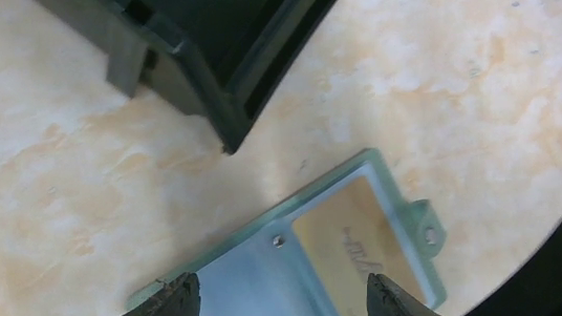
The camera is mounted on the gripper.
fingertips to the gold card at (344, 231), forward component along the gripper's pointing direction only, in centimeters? Around 7.7 centimeters forward.
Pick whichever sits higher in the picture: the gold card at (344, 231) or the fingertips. The gold card at (344, 231) is higher in the picture.
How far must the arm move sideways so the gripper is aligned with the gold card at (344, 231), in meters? That's 0.034 meters to the right.
